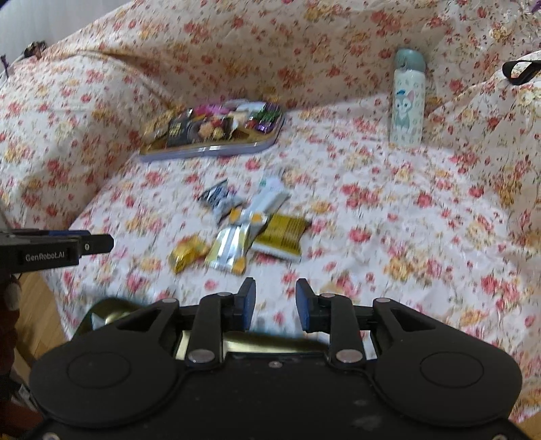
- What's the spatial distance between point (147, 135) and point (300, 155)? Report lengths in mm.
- Roughly 350mm
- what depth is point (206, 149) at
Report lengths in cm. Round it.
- Roughly 44cm
